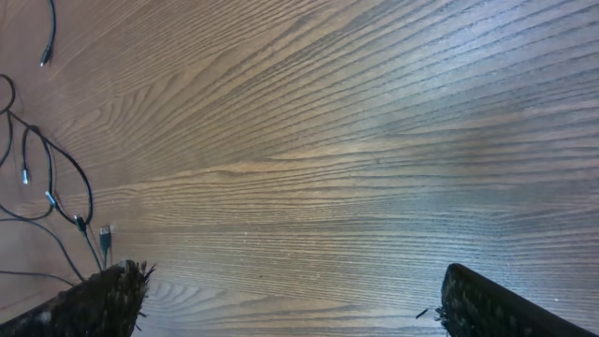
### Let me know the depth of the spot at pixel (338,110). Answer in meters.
~0.275 m

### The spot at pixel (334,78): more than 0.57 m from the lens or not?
No

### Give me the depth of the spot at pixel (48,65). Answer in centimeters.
~50.9 cm

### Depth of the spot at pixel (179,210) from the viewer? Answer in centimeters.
~41.2 cm

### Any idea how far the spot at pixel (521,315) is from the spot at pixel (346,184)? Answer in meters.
~0.221 m

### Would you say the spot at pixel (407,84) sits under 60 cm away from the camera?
Yes

